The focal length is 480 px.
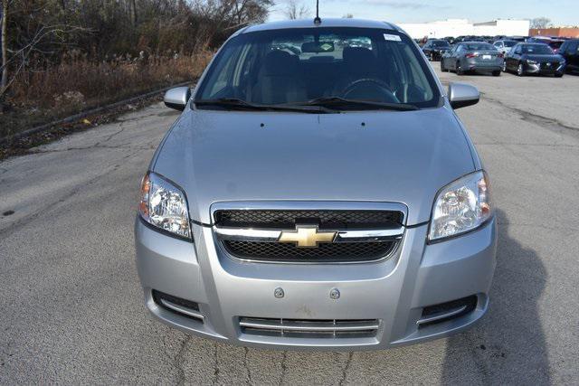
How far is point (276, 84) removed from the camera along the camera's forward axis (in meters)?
3.57

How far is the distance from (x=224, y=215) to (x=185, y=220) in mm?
205

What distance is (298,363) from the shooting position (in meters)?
2.55

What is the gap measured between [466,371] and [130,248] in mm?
2736

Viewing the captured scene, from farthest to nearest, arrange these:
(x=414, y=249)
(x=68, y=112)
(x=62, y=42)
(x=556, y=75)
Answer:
1. (x=556, y=75)
2. (x=62, y=42)
3. (x=68, y=112)
4. (x=414, y=249)

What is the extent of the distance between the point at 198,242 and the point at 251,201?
1.03ft

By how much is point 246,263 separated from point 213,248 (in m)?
0.17

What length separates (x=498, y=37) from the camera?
164 ft

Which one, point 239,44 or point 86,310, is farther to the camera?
point 239,44

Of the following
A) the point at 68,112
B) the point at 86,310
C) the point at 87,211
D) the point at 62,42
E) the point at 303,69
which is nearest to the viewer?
the point at 86,310

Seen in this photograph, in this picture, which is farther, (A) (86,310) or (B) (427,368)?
(A) (86,310)

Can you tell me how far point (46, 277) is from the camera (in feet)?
11.6

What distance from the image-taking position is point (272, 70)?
3709mm

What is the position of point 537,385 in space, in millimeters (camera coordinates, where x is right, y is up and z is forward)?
(1230, -954, 2369)

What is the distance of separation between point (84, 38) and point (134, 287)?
13.4 meters

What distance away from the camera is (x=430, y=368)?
2.51 m

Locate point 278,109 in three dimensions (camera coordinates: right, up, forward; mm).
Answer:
(-76, 556, 3195)

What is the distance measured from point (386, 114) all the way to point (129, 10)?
61.0 feet

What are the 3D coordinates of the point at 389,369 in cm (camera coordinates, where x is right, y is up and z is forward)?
(52, -92, 250)

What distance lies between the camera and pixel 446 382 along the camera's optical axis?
241cm

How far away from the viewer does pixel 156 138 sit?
8281mm

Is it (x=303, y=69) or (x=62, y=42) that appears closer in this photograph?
(x=303, y=69)

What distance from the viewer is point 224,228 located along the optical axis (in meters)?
2.21
